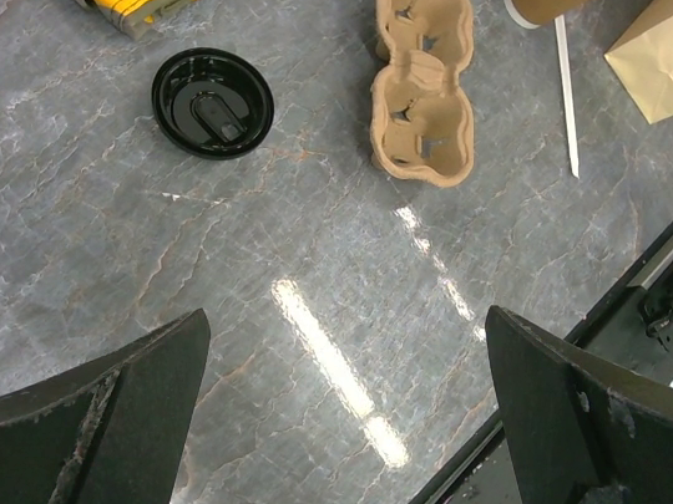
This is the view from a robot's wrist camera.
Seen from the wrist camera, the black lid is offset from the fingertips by 10.7 cm to the left.
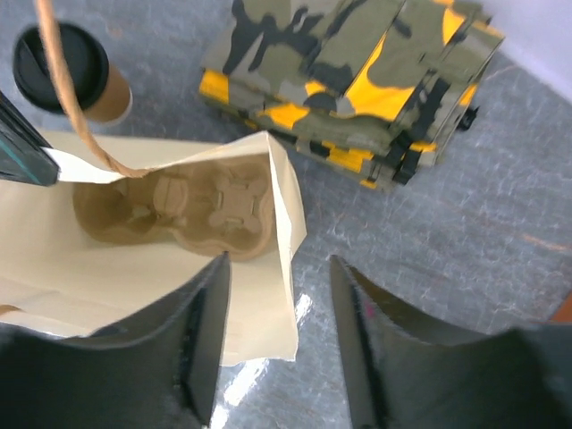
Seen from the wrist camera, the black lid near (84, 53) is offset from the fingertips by 18.5 cm to the left.
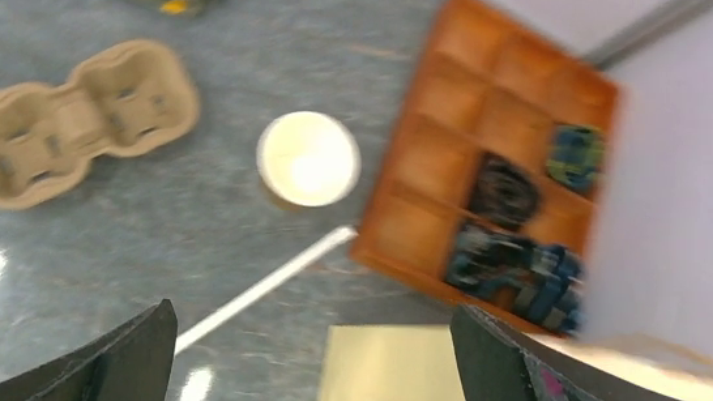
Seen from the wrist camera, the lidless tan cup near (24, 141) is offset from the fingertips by 27.5 cm to the left.
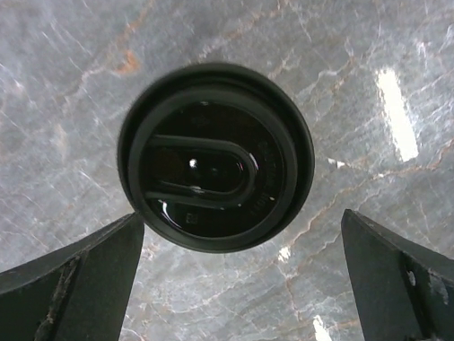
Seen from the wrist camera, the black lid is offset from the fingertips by 1.1 cm to the left.
